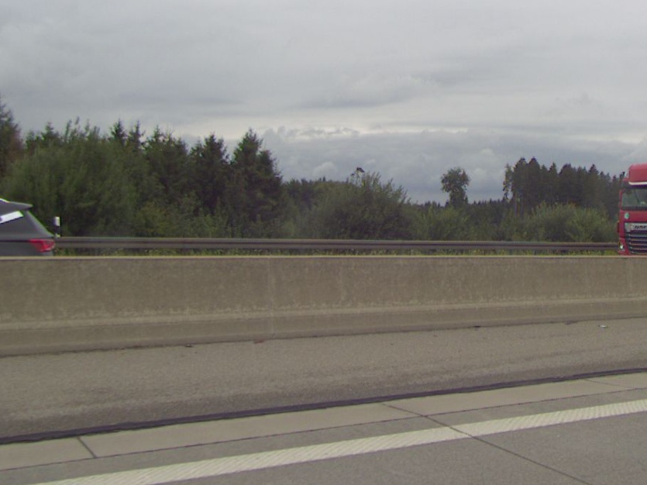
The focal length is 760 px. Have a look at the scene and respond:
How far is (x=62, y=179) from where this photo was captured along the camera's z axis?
4209 cm

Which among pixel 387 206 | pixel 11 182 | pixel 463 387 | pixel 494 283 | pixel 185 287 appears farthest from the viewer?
pixel 387 206

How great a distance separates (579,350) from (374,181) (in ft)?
147

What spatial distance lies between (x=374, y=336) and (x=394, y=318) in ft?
2.03

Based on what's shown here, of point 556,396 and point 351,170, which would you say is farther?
point 351,170

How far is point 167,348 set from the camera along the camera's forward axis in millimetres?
7869

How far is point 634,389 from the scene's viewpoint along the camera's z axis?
22.4 ft

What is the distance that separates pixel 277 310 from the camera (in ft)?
28.6

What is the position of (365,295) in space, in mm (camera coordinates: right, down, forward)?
(520, 616, 9277)

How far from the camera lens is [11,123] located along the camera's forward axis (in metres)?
52.9

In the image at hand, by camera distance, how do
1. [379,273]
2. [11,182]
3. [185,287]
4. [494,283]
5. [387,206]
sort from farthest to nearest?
[387,206] → [11,182] → [494,283] → [379,273] → [185,287]

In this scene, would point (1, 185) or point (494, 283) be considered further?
point (1, 185)

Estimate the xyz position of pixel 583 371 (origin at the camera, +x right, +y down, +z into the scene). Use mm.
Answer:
(2756, 1313, 7908)

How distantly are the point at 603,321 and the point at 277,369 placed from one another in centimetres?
520

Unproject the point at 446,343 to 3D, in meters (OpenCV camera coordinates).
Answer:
(1.40, 1.10, 8.56)

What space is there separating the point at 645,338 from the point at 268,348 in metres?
4.98

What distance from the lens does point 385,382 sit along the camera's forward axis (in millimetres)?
7111

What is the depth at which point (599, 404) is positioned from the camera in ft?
20.8

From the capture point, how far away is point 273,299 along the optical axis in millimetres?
8782

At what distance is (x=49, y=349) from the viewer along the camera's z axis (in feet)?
25.1

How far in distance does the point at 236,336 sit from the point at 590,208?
64.2 m

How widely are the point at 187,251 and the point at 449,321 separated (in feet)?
11.4

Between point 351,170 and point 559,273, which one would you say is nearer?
point 559,273
